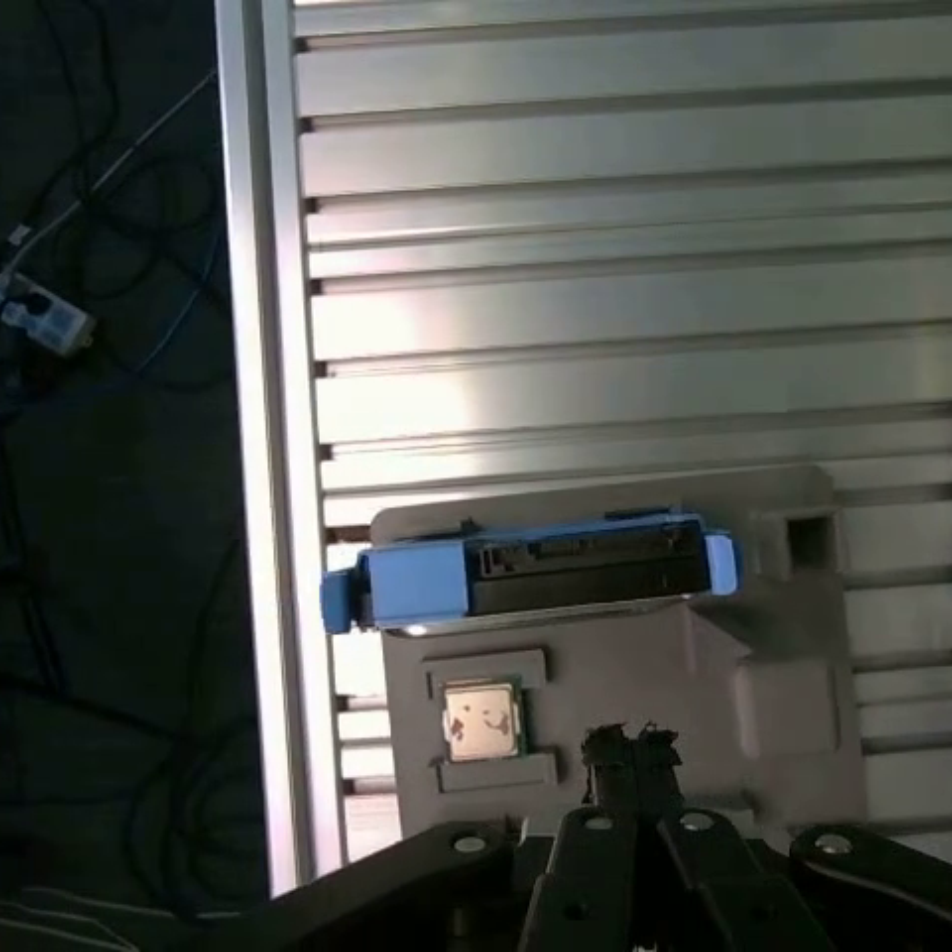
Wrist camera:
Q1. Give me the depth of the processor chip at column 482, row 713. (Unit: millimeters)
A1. 350 millimeters

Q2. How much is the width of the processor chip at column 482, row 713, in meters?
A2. 0.034 meters

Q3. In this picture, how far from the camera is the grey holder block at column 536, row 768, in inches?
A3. 13.9 inches

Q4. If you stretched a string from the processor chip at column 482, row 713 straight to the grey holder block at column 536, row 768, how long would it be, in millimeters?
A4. 35 millimeters

